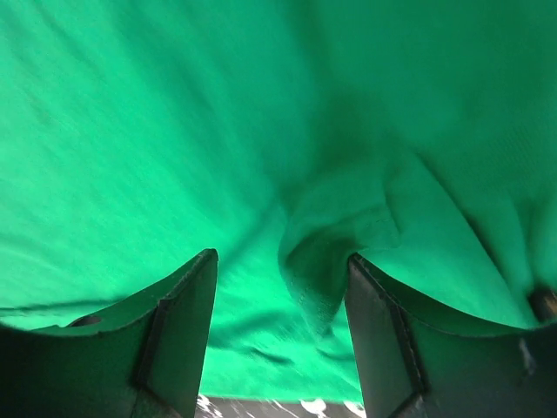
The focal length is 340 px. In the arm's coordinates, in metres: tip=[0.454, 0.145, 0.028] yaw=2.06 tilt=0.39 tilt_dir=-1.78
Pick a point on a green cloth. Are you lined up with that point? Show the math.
Green cloth: pixel (289, 135)
Spot straight below the gripper: (278, 256)
Gap right in the picture ≈ 0.001 m
Gap up in the picture ≈ 0.051 m
Picture right, in the arm's axes = (cos(yaw), sin(yaw)) = (cos(2.06), sin(2.06)) = (-0.470, 0.883)
Picture up, in the arm's axes = (-sin(yaw), cos(yaw)) = (-0.883, -0.470)
Move = gap right × picture right + gap up × picture up = 0.001 × (-0.470, 0.883) + 0.051 × (-0.883, -0.470) = (-0.046, -0.023) m
Target = tip + move = (0.454, 0.145) + (-0.046, -0.023) = (0.408, 0.122) m
Length of the move = √((-0.046)² + (-0.023)²) = 0.051 m
Lined up (within 0.02 m)? 0.051 ≥ 0.02, so no
